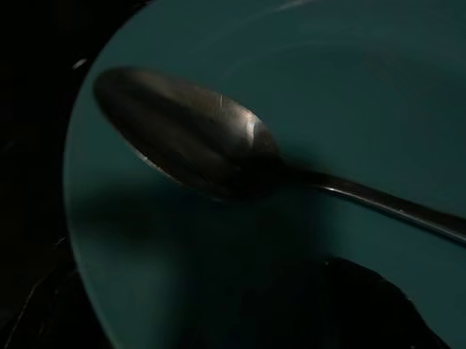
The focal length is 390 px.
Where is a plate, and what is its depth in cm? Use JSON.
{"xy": [366, 87], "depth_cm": 14.3}
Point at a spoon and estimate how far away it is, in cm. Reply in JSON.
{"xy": [203, 140], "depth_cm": 12.4}
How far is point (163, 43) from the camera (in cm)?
13.1
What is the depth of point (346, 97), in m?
0.14
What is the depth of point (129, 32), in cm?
12.7
